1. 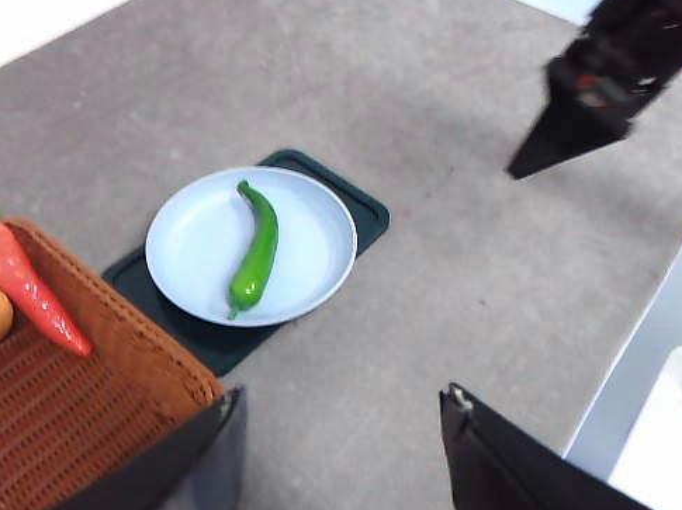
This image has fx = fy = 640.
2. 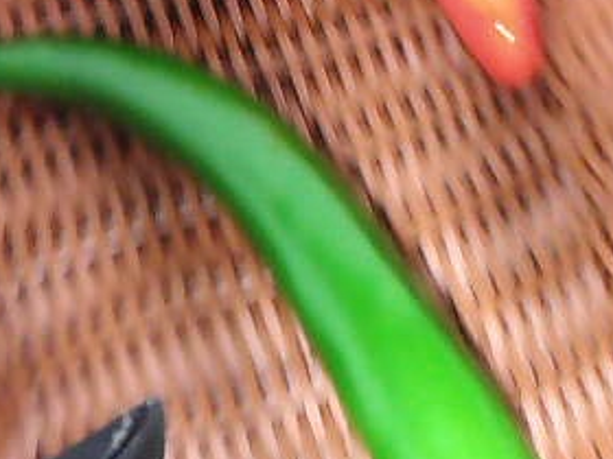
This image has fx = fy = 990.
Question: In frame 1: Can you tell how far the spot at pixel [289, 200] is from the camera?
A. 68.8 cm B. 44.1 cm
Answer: A

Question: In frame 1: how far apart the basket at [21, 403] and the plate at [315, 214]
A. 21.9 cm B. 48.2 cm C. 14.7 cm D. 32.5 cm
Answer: D

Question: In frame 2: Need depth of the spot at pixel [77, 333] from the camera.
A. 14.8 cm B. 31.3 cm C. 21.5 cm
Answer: C

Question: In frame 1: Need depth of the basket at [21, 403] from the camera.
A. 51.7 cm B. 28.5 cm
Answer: A

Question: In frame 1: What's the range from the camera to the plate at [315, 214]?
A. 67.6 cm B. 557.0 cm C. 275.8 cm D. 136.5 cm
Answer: A

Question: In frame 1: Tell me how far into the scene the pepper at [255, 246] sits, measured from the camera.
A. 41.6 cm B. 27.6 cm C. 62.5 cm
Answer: C

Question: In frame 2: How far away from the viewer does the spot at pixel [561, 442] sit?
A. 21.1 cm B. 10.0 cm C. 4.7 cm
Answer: A

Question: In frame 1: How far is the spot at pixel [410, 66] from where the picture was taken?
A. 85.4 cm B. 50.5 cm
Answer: A

